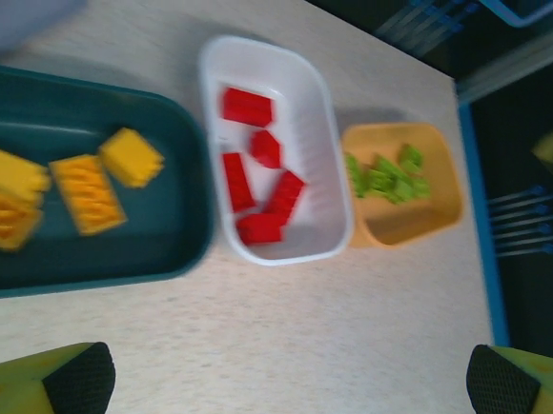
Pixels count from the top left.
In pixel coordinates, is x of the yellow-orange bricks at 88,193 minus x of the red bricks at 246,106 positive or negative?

Negative.

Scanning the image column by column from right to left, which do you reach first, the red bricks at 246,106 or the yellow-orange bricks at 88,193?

The red bricks.

